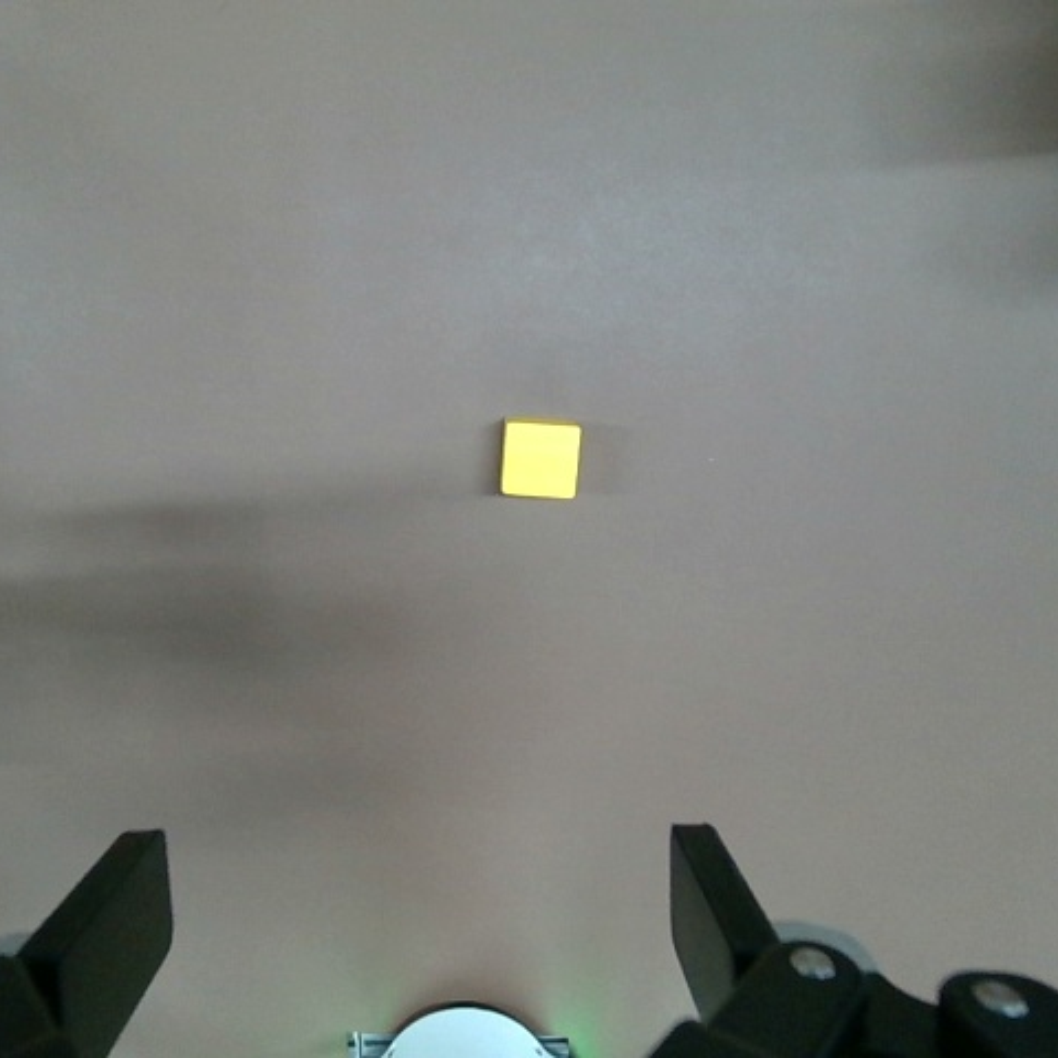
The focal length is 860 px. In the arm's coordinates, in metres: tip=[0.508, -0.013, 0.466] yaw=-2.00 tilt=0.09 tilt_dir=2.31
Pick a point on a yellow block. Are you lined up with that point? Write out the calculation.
Yellow block: at (538, 457)
Where the gripper would land: (477, 489)
Error right in the image ~ 0.043 m
Error up in the image ~ 0.027 m
Image right, in the arm's axes = (cos(yaw), sin(yaw)) = (cos(-2.00), sin(-2.00)) = (-0.416, -0.909)
Image up, in the arm's axes = (-sin(yaw), cos(yaw)) = (0.909, -0.416)
Move = error right * image right + error up * image up = 0.043 * (-0.416, -0.909) + 0.027 * (0.909, -0.416) = (0.007, -0.050) m
Target = tip + move = (0.508, -0.013) + (0.007, -0.050) = (0.515, -0.063) m
Length of the move = sqrt(0.007**2 + (-0.050)**2) = 0.050 m
Lined up (within 0.02 m)? 0.050 >= 0.02, so no
